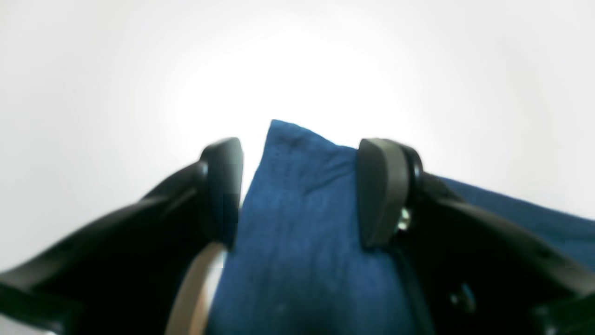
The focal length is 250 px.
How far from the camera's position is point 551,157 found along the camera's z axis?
0.12 meters

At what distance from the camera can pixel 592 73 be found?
13.7 centimetres

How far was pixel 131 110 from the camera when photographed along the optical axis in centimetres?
12.5

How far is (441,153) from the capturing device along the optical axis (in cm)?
12.0

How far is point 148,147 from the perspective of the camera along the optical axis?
0.12m

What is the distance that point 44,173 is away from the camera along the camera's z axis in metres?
0.11
